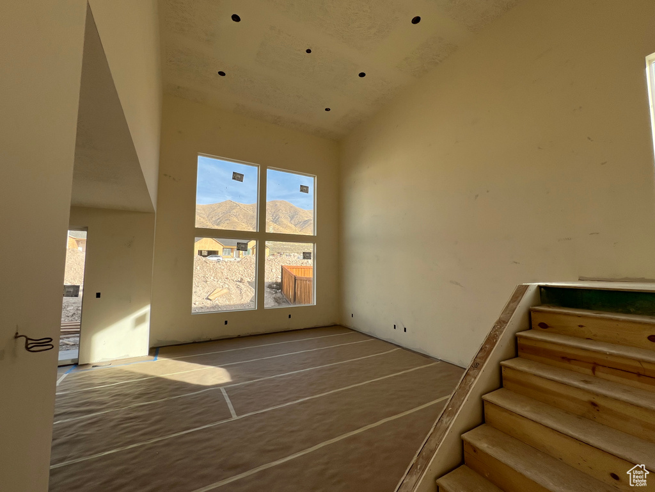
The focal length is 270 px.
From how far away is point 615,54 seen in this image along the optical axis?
265 centimetres

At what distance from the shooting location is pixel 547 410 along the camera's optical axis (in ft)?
5.02

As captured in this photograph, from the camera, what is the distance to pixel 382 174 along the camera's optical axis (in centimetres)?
556

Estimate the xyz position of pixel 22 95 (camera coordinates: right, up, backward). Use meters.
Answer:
(-0.70, 0.34, -0.63)

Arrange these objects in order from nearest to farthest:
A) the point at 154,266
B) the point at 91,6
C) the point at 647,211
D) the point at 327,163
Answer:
1. the point at 91,6
2. the point at 647,211
3. the point at 154,266
4. the point at 327,163

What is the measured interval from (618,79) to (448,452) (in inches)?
143

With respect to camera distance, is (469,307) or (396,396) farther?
(469,307)

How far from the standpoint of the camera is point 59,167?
0.82 metres

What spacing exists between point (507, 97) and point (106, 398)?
595 centimetres

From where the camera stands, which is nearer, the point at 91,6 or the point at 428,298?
the point at 91,6

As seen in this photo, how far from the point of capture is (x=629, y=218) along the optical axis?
252 centimetres

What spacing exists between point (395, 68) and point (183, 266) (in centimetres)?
505

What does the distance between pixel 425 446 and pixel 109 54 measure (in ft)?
8.58

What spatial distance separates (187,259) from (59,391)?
2.47m

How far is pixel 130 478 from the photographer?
1918 millimetres

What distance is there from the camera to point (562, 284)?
2164 mm

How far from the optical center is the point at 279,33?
385cm

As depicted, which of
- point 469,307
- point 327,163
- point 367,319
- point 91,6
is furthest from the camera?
point 327,163

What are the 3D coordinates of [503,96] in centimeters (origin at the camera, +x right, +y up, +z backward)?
(229, 194, -357)

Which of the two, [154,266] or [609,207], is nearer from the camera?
[609,207]

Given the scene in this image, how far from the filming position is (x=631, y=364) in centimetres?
147

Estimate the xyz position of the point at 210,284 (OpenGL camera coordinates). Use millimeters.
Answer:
(-2289, -742, -5363)

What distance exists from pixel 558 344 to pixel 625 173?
2.00m
